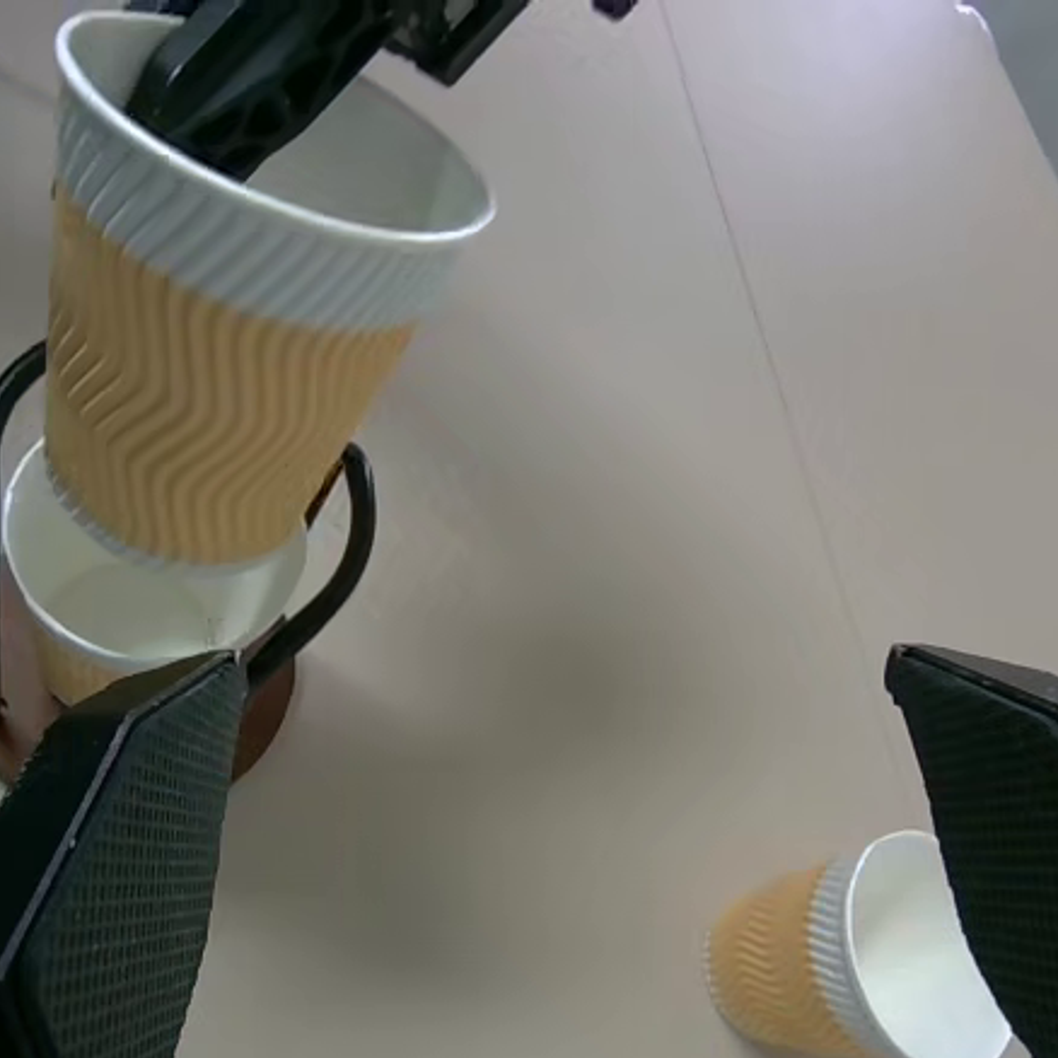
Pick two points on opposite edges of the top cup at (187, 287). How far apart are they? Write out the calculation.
Physical size ≈ 6.6 cm
Edges: (52, 284), (436, 295)
Size in the image = √((436 - 52)² + (295 - 284)²) = 384 px
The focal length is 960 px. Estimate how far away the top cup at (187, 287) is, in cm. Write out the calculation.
Depth = focal length · physical size / size in the image = 960 · 6.6 / 384 = 16.5 cm
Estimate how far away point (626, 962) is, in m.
0.346
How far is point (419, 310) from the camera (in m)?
0.169
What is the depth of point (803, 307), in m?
0.550
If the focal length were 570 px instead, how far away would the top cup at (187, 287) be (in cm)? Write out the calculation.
Depth = focal length · physical size / size in the image = 570 · 6.6 / 384 = 9.8 cm
